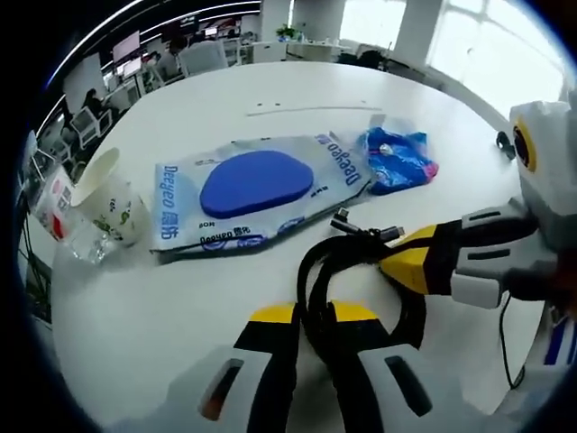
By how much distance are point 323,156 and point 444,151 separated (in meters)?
0.286

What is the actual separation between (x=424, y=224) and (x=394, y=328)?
0.388 ft

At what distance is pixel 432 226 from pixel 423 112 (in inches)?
19.68

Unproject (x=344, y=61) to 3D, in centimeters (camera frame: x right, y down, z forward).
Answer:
(48.2, -206.0, 176.3)

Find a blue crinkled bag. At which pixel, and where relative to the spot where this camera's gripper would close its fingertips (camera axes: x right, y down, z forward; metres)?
[397,161], offset (0.114, -0.127, 0.085)

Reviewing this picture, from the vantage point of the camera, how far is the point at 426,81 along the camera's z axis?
1.392m

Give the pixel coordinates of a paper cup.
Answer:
[108,198]

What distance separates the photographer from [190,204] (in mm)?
155

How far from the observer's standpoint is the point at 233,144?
0.653 feet

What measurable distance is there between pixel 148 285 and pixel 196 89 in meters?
0.547

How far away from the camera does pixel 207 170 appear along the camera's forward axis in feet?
0.576

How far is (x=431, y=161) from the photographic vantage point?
22.4 cm

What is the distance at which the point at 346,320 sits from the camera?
80mm

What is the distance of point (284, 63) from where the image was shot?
0.582m

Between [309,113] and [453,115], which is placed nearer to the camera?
[309,113]

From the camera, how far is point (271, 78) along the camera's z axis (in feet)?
1.394

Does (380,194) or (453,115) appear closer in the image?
(380,194)

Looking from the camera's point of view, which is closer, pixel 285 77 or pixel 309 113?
pixel 309 113

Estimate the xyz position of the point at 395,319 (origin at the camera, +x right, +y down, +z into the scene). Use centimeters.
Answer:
(7.0, 7.7, 12.7)
